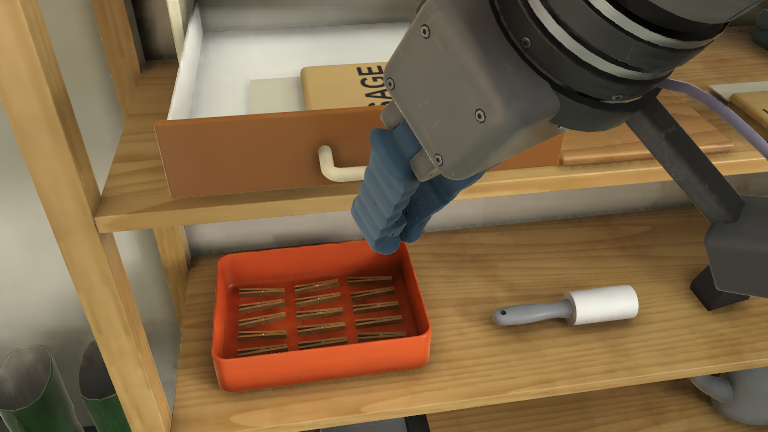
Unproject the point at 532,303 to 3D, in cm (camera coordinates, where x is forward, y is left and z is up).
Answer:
(101.2, -23.9, -14.1)

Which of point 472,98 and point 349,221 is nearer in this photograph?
point 472,98

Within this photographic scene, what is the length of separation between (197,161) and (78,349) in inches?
38.78

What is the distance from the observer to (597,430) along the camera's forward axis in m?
1.263

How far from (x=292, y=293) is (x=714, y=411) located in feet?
3.016

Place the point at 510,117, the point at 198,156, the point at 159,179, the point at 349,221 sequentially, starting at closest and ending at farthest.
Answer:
the point at 510,117, the point at 198,156, the point at 159,179, the point at 349,221

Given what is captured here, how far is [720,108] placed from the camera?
18.2 cm

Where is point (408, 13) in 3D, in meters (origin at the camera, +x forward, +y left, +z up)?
(0.614, -0.024, 0.197)

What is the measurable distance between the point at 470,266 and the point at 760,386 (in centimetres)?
63.7

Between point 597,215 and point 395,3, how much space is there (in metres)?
0.745

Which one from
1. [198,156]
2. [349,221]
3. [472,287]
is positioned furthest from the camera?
[349,221]

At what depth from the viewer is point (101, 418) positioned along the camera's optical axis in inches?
41.79

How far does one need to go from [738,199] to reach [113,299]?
2.004ft

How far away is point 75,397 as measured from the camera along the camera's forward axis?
127.2 cm

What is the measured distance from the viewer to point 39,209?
1.002 m

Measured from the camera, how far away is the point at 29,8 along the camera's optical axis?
48.8cm

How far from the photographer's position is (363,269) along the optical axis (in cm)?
106.0

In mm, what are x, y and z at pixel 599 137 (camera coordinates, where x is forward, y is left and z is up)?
(696, -238, 87)

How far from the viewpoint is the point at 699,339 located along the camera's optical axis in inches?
37.57

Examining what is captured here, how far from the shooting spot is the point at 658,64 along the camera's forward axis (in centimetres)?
17.1

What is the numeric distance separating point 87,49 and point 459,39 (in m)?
0.830

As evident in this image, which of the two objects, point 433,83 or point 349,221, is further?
point 349,221
